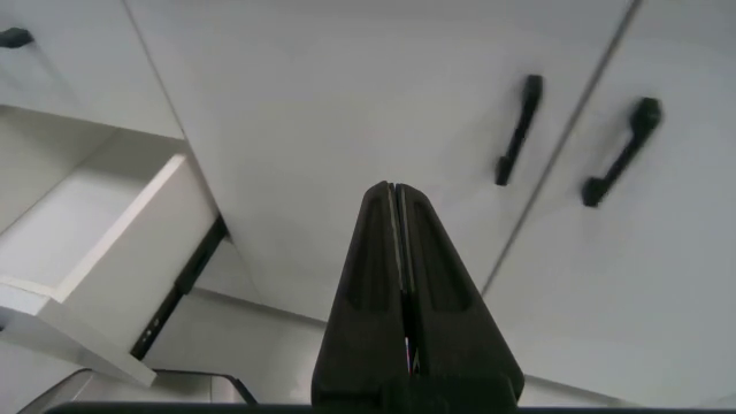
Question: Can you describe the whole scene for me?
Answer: A black two-fingered gripper points toward white cabinets with black handles, seen at a tilt. On the left, a white drawer is pulled open and looks empty, with a dark slide rail along its side.

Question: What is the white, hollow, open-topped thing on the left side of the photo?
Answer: An open drawer

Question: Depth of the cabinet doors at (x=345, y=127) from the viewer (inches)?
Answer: 14.5

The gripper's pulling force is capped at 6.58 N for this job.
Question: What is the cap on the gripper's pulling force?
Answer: 6.58 N

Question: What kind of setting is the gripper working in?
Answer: It is indoors, in front of white cabinets and drawers.

